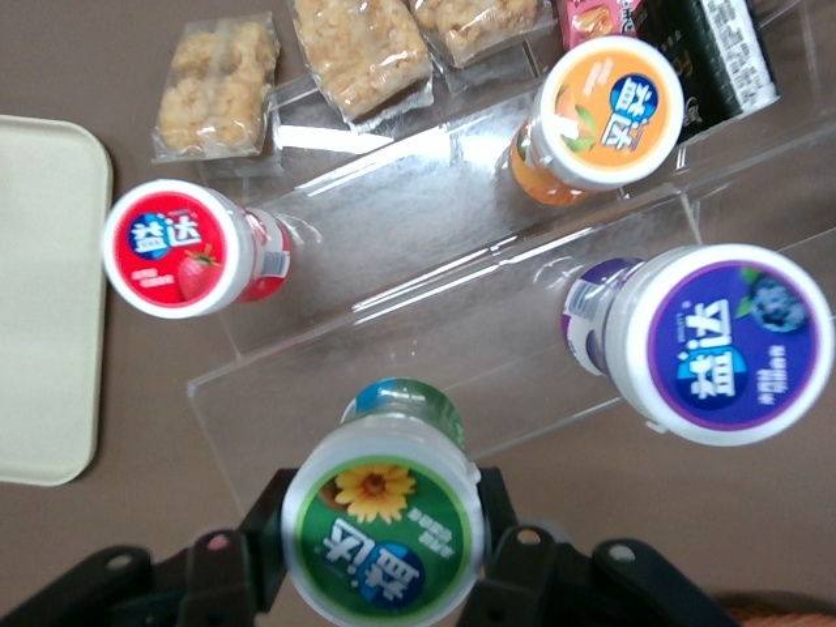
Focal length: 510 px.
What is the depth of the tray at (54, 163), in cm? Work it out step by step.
Real span ≈ 26.7 cm
Edge pixels: (55, 120), (55, 483)
Apparent span = 483 - 120 = 363 px
Depth = focal length · real span / apparent span = 510 · 26.7 / 363 = 37.5 cm
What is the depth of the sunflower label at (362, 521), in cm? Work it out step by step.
Real span ≈ 4.3 cm
Edge pixels: (315, 484), (449, 589)
Apparent span = √((449 - 315)² + (589 - 484)²) = 170 px
Depth = focal length · real span / apparent span = 510 · 4.3 / 170 = 12.9 cm
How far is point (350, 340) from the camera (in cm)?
22.0
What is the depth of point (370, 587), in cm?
12.8
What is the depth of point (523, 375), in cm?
21.9
